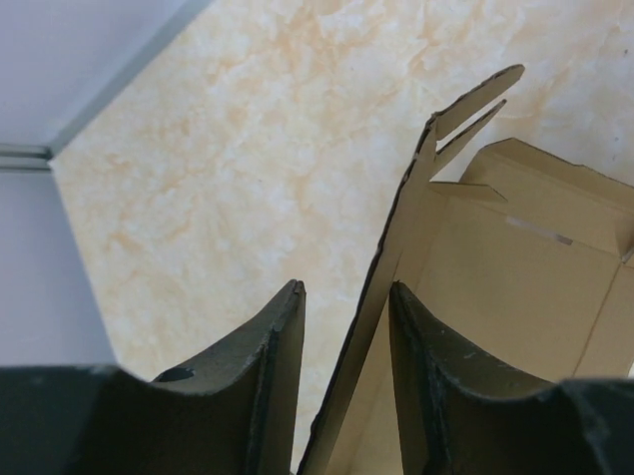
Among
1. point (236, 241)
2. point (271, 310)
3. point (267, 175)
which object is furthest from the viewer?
point (236, 241)

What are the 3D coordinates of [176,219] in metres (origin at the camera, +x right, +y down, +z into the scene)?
(-0.158, -0.021, 0.499)

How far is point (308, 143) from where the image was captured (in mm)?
394

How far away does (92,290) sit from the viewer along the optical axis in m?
0.605

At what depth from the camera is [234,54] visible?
430 millimetres

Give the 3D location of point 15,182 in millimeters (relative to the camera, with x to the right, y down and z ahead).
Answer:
(-418, -77, 625)

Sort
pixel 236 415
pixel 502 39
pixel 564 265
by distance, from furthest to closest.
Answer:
pixel 502 39
pixel 564 265
pixel 236 415

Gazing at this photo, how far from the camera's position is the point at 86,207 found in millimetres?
590

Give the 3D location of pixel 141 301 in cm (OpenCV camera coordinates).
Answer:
(-21.7, 8.0, 54.9)

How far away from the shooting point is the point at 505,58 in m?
0.297

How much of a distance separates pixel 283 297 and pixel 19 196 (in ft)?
2.107

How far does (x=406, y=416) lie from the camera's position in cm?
10.6

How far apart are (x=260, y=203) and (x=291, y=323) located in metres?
0.331

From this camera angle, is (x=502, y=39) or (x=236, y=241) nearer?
(x=502, y=39)

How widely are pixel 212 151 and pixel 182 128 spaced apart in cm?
5.1

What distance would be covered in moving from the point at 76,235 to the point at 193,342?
0.813ft

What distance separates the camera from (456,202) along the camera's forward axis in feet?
0.863

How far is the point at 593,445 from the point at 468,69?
327 mm

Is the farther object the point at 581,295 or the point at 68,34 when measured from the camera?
the point at 68,34

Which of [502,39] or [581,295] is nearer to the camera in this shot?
[581,295]

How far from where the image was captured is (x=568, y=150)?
0.282 metres

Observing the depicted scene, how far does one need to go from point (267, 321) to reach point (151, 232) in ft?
1.501

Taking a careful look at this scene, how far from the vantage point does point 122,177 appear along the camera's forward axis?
21.36 inches
